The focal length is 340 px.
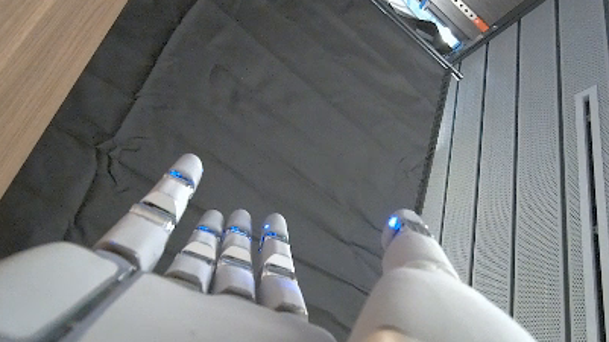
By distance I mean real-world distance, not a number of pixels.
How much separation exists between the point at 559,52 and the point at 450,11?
2.278ft

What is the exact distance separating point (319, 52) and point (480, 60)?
5.660 ft

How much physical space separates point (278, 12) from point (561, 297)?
1312mm

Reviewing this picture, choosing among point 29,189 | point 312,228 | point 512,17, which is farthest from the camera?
point 512,17

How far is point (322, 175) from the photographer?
84.4 cm

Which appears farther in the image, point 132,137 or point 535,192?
point 535,192

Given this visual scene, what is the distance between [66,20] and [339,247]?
652mm

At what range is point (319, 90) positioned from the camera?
0.881 metres

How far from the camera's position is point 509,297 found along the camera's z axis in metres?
1.348

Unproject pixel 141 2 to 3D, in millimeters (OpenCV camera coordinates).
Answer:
(-309, -291, 676)

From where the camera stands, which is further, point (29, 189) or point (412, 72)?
point (412, 72)

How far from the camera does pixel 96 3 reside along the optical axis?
1.541 ft

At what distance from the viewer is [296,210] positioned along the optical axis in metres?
0.789

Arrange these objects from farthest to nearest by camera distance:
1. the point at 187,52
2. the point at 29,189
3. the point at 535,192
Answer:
the point at 535,192
the point at 187,52
the point at 29,189

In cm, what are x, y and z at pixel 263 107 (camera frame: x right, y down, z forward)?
(-9.4, -13.0, 78.5)

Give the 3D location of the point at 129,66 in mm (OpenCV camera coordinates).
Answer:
(-321, -174, 639)

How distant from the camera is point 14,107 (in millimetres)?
370

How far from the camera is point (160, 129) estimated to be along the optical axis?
2.134ft

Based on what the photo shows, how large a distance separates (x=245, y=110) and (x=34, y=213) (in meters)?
0.420

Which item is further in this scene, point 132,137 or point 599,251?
point 599,251

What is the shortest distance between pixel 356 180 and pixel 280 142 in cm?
23.5

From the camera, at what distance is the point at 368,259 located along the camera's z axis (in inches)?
34.28

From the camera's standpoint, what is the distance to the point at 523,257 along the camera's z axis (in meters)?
1.388
